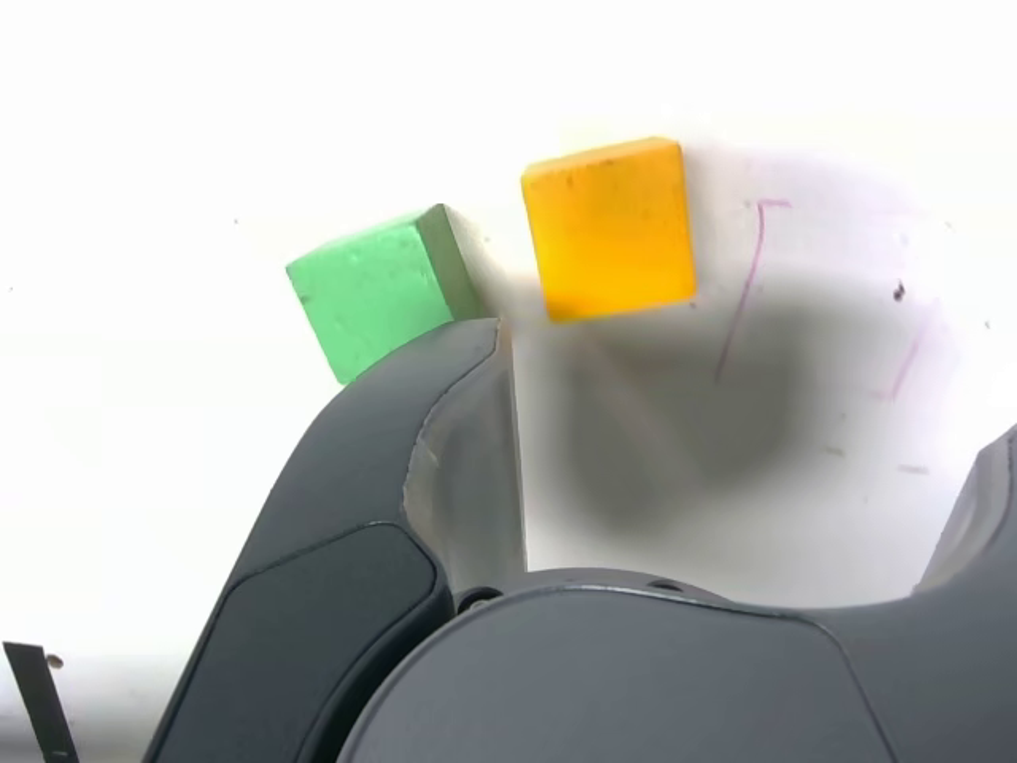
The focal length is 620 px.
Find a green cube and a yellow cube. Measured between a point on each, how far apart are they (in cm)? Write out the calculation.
Green cube: at (377, 285), depth ≈ 17.0 cm
Yellow cube: at (610, 228), depth ≈ 15.9 cm
Gap across the image ≈ 6.3 cm
Depth gap = 17.0 - 15.9 = 1.1 cm
Distance = sqrt(gap across the image^2 + depth gap^2) = sqrt(6.3^2 + 1.1^2) = 6.4 cm
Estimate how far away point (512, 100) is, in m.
0.185
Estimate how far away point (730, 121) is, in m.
0.183
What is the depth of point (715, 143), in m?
0.186
